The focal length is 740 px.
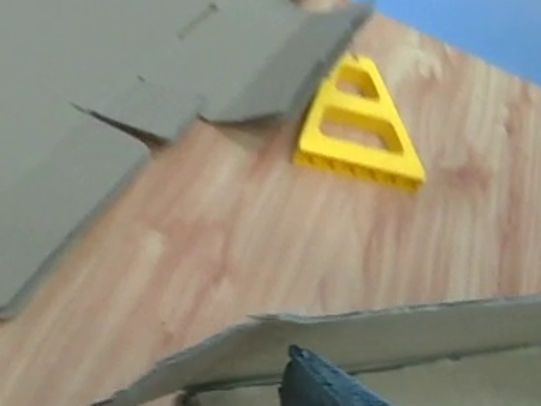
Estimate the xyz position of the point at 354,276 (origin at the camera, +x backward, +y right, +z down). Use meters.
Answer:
(-0.504, 0.052, 0.049)

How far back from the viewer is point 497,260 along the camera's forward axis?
0.560 metres

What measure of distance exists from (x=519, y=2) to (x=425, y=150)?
0.663ft

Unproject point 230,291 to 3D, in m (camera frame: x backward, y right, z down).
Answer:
(-0.459, -0.025, 0.055)

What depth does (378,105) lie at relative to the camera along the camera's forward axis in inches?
23.64

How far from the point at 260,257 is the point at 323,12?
0.837ft

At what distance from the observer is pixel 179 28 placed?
23.45 inches

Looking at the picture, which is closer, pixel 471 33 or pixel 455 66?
pixel 455 66

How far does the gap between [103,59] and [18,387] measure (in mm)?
267

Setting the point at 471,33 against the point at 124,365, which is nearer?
the point at 124,365

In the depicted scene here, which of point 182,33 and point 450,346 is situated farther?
point 182,33

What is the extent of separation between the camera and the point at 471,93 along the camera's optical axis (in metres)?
0.682

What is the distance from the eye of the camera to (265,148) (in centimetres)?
55.0

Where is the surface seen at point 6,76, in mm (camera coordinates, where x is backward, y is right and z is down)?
(-497, -182, -88)

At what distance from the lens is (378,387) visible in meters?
0.197

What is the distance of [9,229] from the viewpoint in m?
0.415

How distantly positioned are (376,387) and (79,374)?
0.765ft

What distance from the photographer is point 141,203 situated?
0.477 m

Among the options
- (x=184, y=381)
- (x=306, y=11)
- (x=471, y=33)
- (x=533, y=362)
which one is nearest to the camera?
(x=184, y=381)

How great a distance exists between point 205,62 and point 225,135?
0.070m

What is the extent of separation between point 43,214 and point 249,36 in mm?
263

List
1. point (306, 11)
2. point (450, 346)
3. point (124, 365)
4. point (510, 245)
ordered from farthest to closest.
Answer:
point (306, 11)
point (510, 245)
point (124, 365)
point (450, 346)

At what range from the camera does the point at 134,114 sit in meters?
0.510
